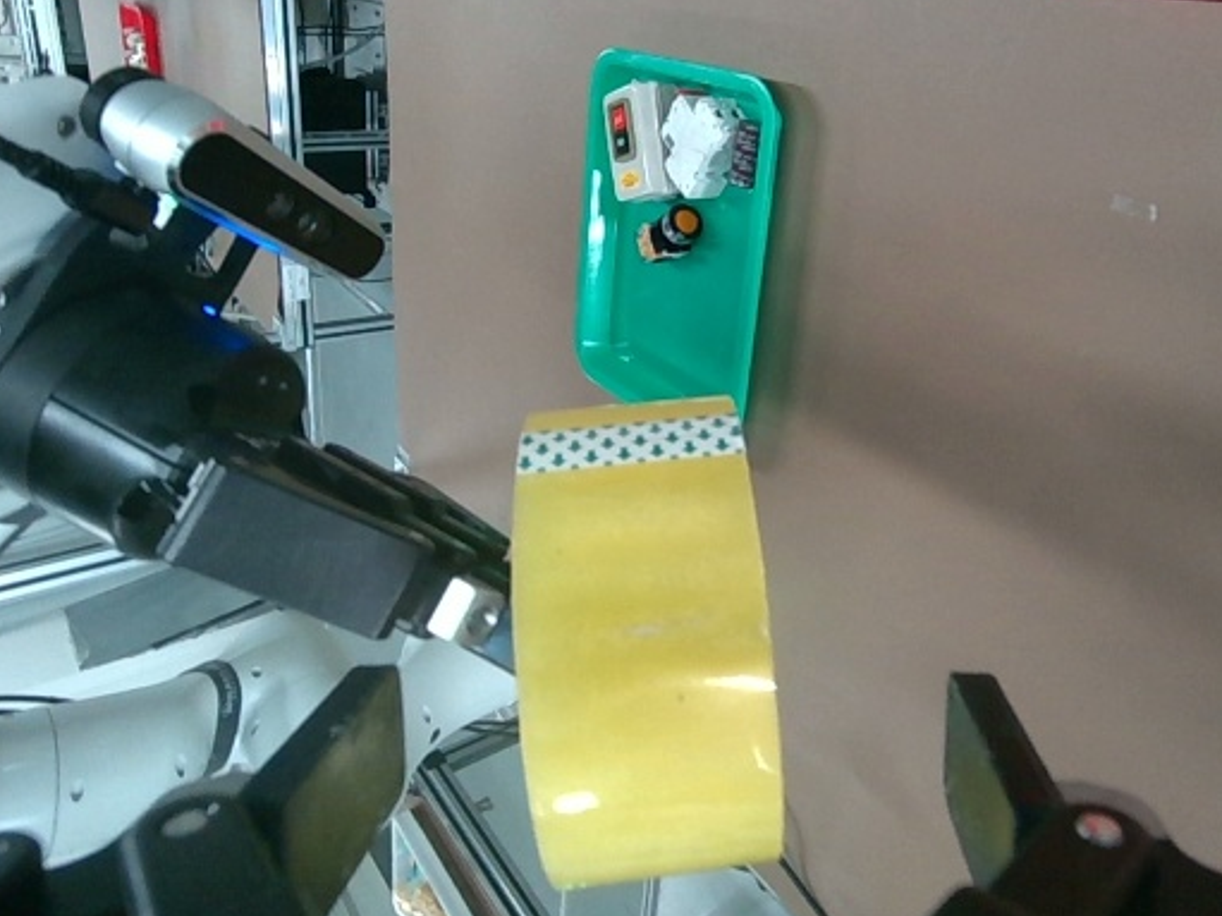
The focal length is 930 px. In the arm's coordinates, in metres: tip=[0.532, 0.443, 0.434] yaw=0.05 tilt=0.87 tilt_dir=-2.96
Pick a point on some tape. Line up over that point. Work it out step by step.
Tape: pixel (644, 639)
Spot straight below the gripper: (761, 655)
Offset right in the image: about -0.016 m
Offset up in the image: about 0.004 m
Image right, in the arm's axes = (cos(yaw), sin(yaw)) = (cos(0.05), sin(0.05)) = (0.999, 0.050)
Image up, in the arm's axes = (-sin(yaw), cos(yaw)) = (-0.050, 0.999)
Move = offset right * image right + offset up * image up = -0.016 * (0.999, 0.050) + 0.004 * (-0.050, 0.999) = (-0.016, 0.003) m
Target = tip + move = (0.532, 0.443) + (-0.016, 0.003) = (0.516, 0.446) m
Length of the move = sqrt((-0.016)^2 + 0.003^2) = 0.016 m
Lined up before the move (within 0.02 m)? 0.016 < 0.02, so yes
